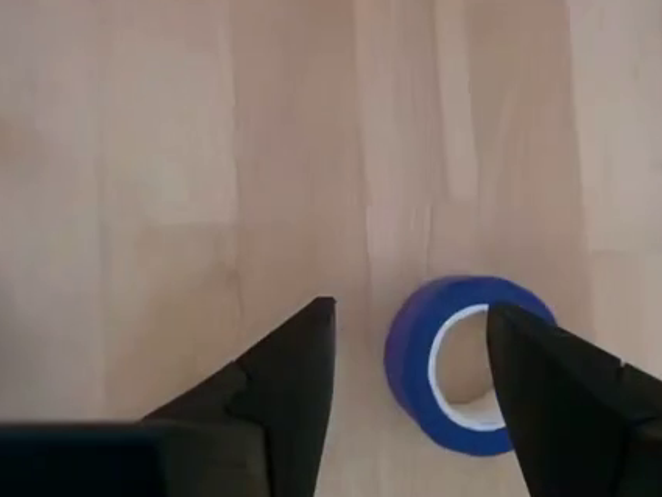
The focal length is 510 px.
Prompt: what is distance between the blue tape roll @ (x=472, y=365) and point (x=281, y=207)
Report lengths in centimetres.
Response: Just about 9cm.

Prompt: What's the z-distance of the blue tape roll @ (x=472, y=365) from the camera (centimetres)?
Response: 19cm, roughly.

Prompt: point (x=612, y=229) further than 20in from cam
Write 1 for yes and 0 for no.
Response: 0

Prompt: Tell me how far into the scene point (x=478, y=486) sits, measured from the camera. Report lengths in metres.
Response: 0.19m, roughly.

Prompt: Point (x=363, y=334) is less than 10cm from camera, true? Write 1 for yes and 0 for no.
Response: 0

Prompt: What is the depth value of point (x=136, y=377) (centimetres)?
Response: Roughly 17cm from the viewpoint.

